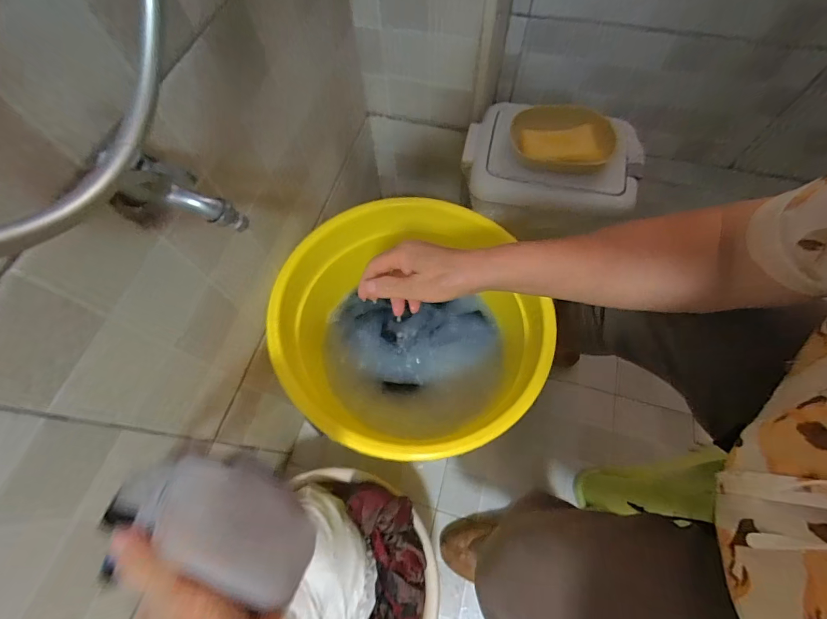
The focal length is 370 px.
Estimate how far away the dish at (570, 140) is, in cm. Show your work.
Endpoints: (510, 133), (617, 139)
Actual size ≈ 15.8 cm
Apparent size = √((617 - 510)² + (139 - 133)²) = 107 px
Depth = focal length · actual size / apparent size = 370 · 15.8 / 107 = 54.6 cm
